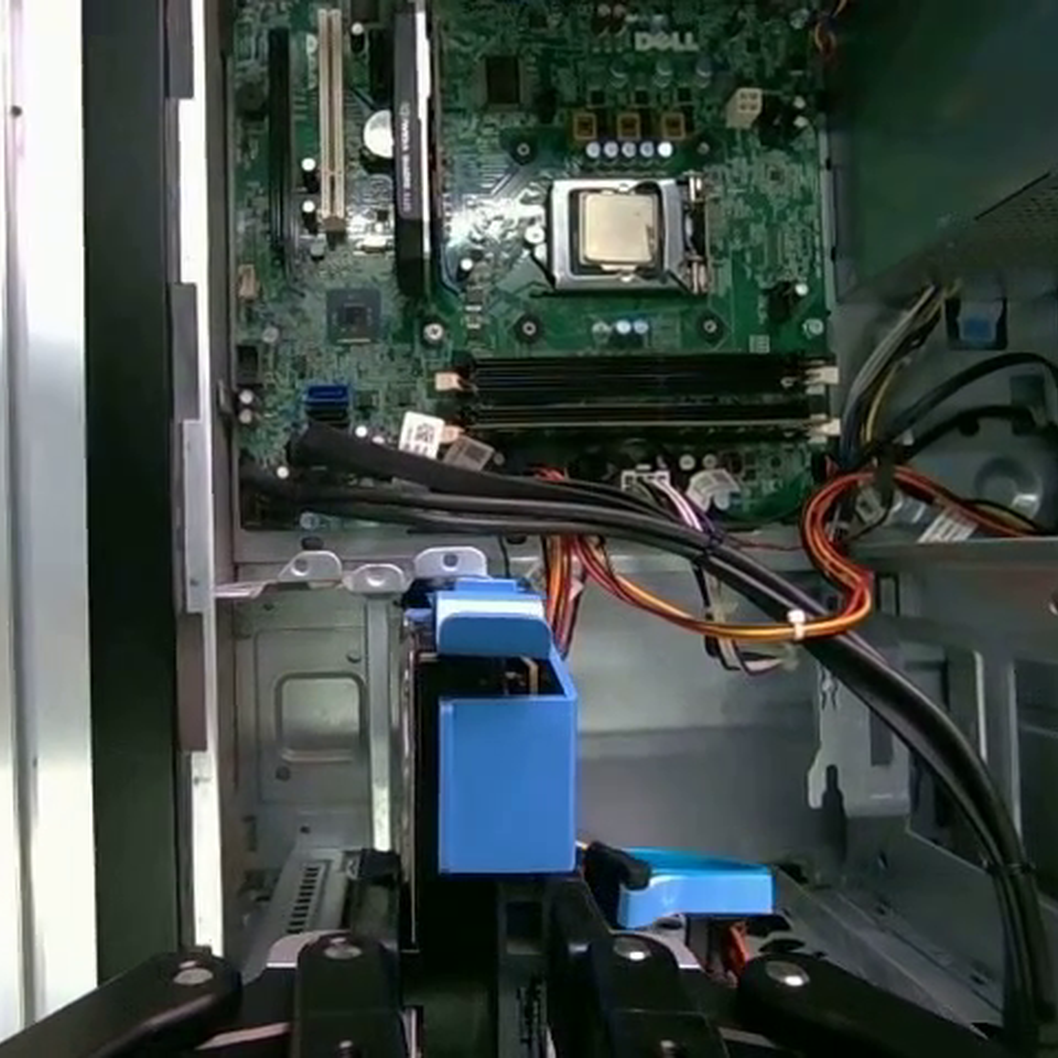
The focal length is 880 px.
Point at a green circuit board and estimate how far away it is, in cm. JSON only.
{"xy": [552, 89], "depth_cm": 35.0}
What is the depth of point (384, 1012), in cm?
9.2
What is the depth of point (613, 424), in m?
0.32
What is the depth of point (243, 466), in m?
0.34
